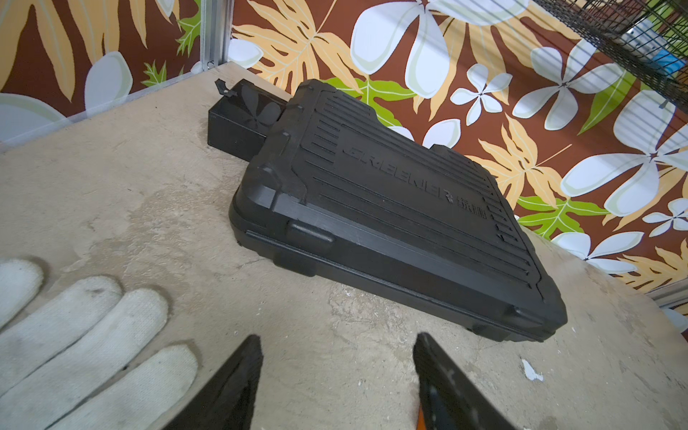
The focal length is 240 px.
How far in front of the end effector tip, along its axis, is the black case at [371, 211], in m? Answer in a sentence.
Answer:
Along the tool axis, the black case at [371, 211] sits beyond the tool tip by 0.138 metres.
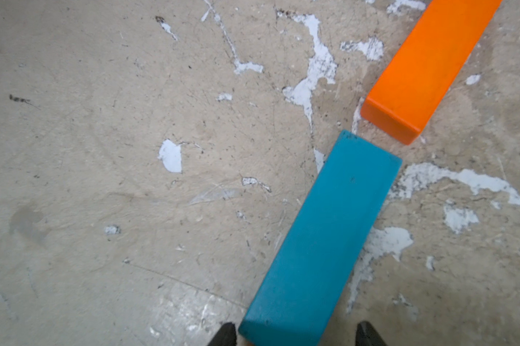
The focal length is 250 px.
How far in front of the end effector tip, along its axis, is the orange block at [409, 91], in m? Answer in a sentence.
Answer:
Along the tool axis, the orange block at [409, 91] sits beyond the tool tip by 0.057 metres.
